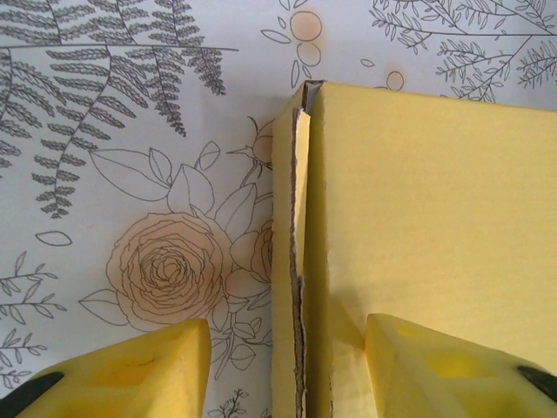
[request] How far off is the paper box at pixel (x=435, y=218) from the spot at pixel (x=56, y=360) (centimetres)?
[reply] 12 cm
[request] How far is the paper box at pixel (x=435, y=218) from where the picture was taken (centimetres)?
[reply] 10 cm
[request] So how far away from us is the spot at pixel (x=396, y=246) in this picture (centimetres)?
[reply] 10 cm
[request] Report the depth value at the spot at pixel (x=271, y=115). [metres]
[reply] 0.12 m
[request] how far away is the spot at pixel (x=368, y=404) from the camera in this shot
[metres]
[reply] 0.09 m
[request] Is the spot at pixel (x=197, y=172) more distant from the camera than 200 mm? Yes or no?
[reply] No
